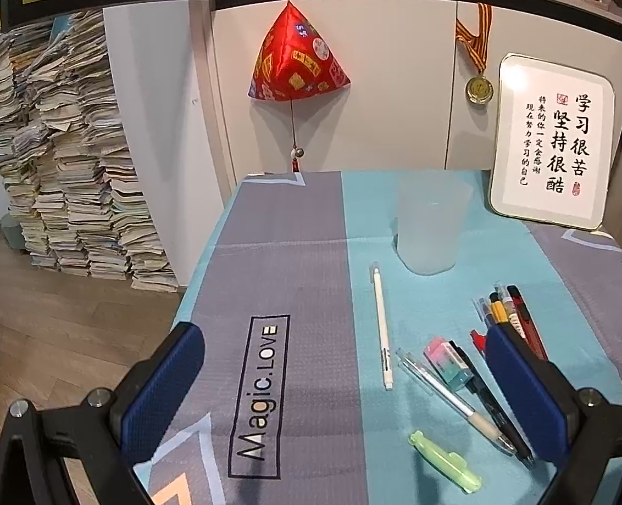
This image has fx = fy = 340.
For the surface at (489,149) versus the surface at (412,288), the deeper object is the surface at (489,149).
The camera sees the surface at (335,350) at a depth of 294 millimetres.
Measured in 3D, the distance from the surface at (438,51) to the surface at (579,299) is 559 millimetres.
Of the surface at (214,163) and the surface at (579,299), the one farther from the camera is the surface at (214,163).
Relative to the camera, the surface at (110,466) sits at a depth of 49 millimetres.
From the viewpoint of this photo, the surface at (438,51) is 575 millimetres away.
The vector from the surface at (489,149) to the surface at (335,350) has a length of 665 millimetres.
